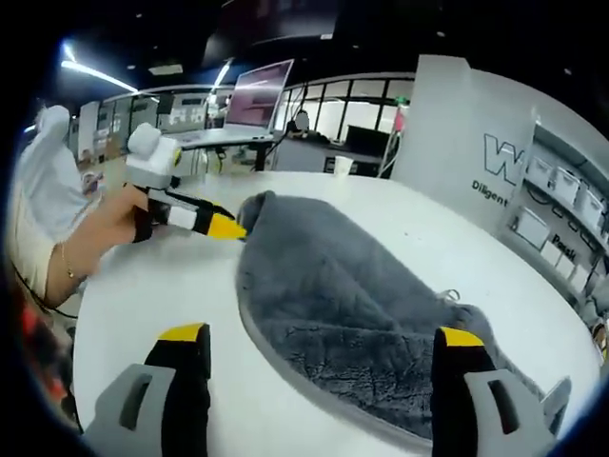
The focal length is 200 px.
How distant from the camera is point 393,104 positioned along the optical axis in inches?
116.26

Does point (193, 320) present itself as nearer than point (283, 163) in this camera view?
Yes

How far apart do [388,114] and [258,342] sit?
406.1 centimetres

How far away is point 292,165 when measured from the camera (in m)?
2.514

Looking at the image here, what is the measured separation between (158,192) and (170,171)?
0.124 ft

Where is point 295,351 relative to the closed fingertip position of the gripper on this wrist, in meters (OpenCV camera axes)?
(-0.027, 0.037, 0.017)

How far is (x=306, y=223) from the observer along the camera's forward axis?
357 mm

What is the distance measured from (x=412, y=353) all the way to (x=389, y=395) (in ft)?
0.119

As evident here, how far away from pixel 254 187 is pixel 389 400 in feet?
1.704

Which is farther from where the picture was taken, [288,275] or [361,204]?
[361,204]

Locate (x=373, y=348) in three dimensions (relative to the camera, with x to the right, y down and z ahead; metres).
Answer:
(0.044, 0.083, 0.131)

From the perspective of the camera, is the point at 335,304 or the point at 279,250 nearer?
the point at 335,304

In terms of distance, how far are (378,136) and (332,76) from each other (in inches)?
91.05

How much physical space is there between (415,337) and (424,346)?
12 millimetres

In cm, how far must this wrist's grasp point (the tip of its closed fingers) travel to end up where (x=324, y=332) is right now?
3.5

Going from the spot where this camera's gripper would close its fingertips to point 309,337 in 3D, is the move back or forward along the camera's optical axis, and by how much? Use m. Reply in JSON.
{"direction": "forward", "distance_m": 0.026}

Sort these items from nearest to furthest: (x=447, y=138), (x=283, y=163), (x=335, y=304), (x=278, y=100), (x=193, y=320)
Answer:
(x=193, y=320) → (x=335, y=304) → (x=278, y=100) → (x=447, y=138) → (x=283, y=163)

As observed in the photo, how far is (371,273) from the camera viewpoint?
266mm

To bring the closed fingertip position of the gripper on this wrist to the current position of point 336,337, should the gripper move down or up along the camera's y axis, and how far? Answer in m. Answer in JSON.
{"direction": "down", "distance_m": 0.024}

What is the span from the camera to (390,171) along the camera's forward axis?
2.666 m

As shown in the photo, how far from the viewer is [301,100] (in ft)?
16.359

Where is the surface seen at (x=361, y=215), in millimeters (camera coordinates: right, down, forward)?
(107, -52, 465)

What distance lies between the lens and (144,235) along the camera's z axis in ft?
0.637

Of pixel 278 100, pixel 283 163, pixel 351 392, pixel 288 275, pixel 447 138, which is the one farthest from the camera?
pixel 283 163

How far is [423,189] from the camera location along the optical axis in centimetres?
239.1

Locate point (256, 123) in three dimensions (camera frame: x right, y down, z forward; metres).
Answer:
(-0.176, -0.342, 0.515)

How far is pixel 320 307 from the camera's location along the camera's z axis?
194mm
